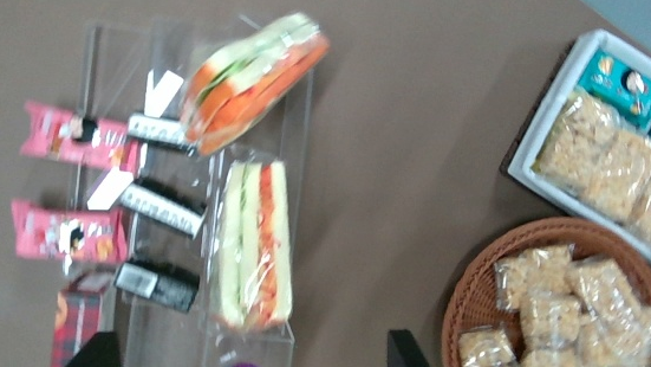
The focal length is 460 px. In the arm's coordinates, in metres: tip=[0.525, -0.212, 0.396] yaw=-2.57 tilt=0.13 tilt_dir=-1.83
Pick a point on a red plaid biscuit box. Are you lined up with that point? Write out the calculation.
Red plaid biscuit box: pixel (85, 301)
Going straight down, the gripper lands at: (251, 239)
Offset right in the image ≈ -0.159 m
Offset up in the image ≈ -0.071 m
Image right, in the arm's axes = (cos(yaw), sin(yaw)) = (cos(-2.57), sin(-2.57)) = (-0.841, -0.541)
Image up, in the arm's axes = (-sin(yaw), cos(yaw)) = (0.541, -0.841)
Move = offset right × image right + offset up × image up = -0.159 × (-0.841, -0.541) + (-0.071) × (0.541, -0.841) = (0.095, 0.146) m
Target = tip + move = (0.525, -0.212) + (0.095, 0.146) = (0.620, -0.066) m
Length of the move = √(0.095² + 0.146²) = 0.174 m
Lined up (within 0.02 m)? 0.174 ≥ 0.02, so no
